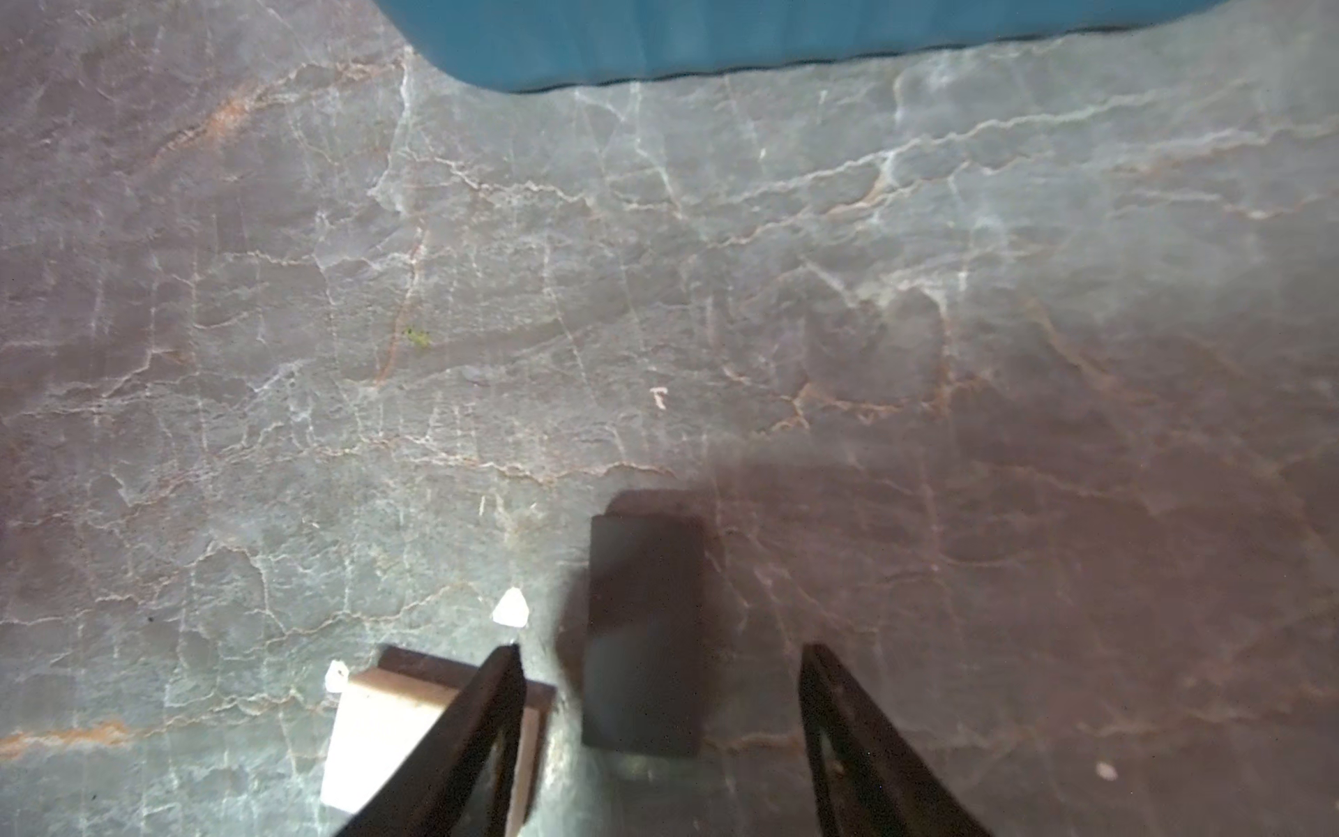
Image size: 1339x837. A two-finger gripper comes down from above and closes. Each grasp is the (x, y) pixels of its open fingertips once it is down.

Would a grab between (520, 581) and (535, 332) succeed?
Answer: No

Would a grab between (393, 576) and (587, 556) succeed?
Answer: No

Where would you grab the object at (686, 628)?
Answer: [[548, 616], [752, 628]]

